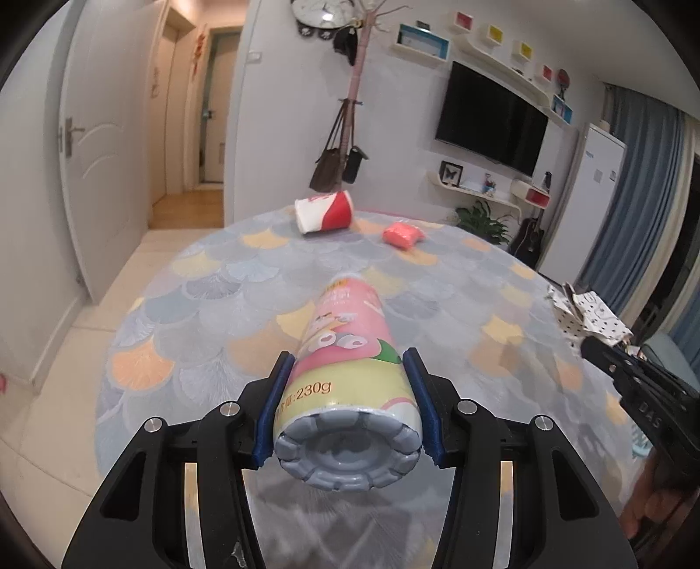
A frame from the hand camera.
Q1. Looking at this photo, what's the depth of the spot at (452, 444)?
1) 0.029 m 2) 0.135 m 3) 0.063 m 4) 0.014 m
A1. 3)

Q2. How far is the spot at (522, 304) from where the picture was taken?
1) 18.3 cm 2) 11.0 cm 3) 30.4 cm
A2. 3)

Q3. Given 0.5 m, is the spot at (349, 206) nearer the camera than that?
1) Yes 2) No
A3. 1)

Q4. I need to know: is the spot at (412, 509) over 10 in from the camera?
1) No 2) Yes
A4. 1)

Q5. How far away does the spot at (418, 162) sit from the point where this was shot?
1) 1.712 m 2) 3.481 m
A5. 1)

